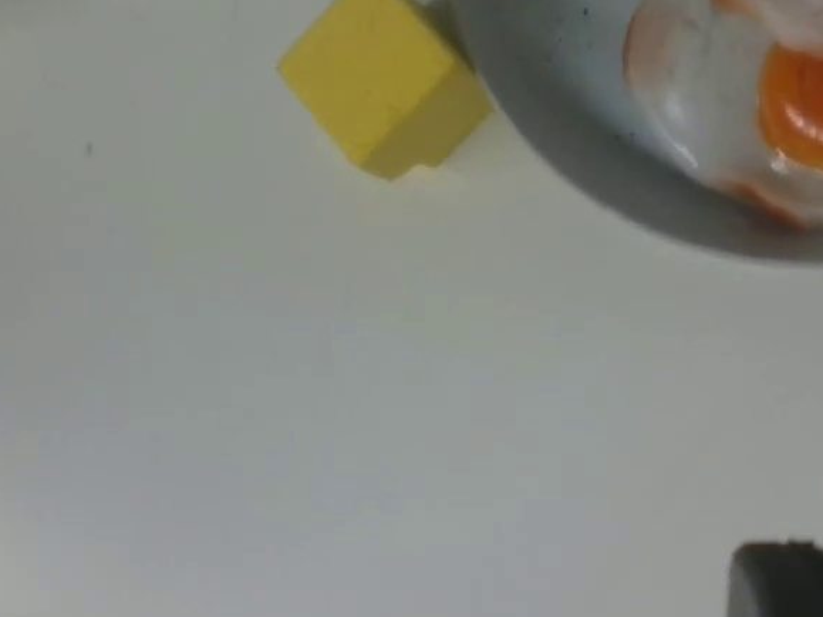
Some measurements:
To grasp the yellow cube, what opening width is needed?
The yellow cube measures 4.8 cm across.

